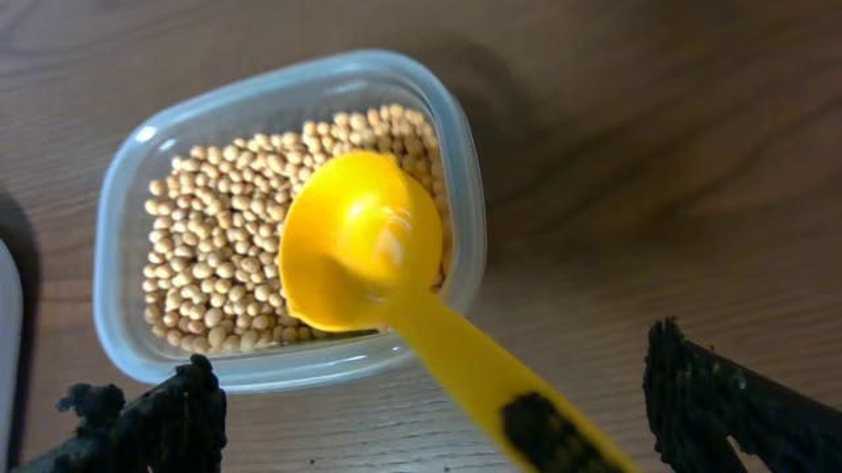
Q1. Given the gripper's current pointing direction, how far ahead of the fingertips is the tub at <121, 263>?
A1. about 86 mm

Q2. If the gripper moves 200 mm in the direction it points, is it still short of the scoop at <357, 243>, or not?
A2. no

Q3. gripper has to go left to reach the tub at <121, 263>?
A3. yes

